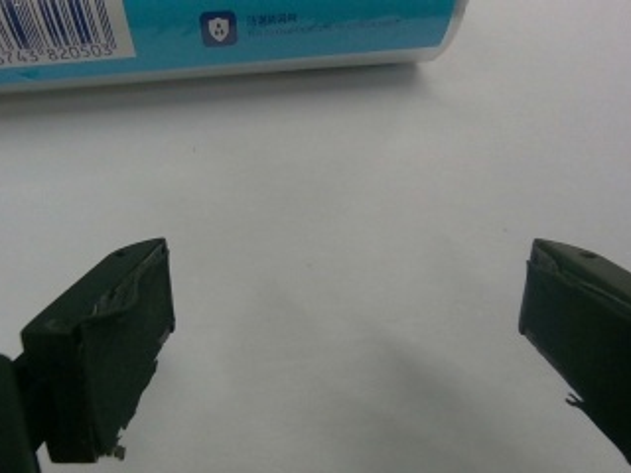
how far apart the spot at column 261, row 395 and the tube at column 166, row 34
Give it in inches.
Looks like 4.8 in.
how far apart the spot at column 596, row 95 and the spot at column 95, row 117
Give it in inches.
Looks like 8.9 in.
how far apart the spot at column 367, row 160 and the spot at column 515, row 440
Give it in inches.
Looks like 4.0 in.
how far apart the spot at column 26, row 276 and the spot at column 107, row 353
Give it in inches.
Looks like 2.9 in.
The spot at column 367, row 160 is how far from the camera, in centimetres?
About 16.4 cm.
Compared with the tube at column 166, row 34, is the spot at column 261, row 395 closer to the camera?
yep
